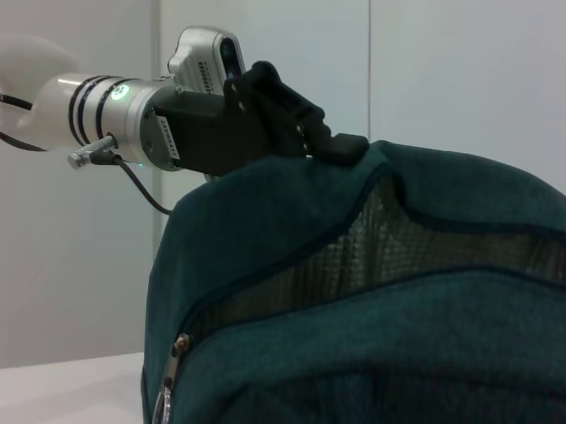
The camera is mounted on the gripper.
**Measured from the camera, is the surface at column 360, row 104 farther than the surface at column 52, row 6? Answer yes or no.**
No

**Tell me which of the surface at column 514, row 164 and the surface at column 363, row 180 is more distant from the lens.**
surface at column 514, row 164

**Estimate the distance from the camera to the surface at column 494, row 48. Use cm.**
54.1

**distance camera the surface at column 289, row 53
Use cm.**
80.7

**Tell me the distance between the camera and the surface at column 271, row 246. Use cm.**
26.4

